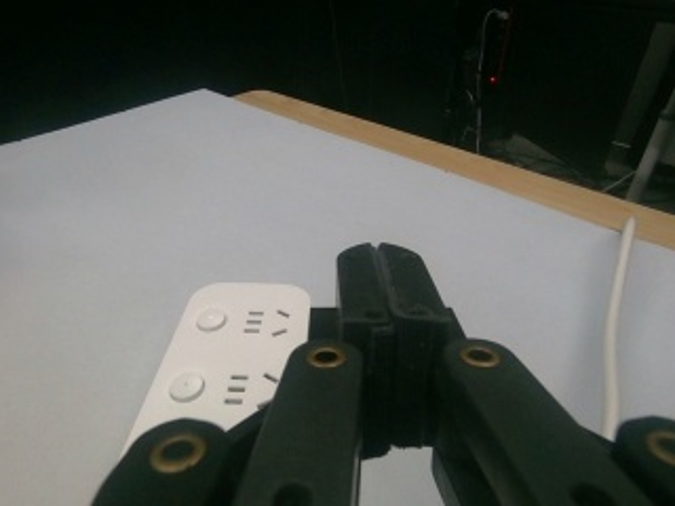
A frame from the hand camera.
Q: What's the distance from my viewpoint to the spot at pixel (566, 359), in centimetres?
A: Around 25.9 centimetres.
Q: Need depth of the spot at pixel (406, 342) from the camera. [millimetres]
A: Roughly 77 millimetres from the viewpoint.
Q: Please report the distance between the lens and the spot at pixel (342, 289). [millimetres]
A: 89 millimetres, roughly.
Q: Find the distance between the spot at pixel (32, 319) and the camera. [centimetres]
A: It's about 27.9 centimetres away.
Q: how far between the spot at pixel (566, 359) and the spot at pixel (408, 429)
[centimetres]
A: Approximately 21.5 centimetres.
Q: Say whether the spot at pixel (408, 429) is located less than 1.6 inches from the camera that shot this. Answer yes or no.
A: No
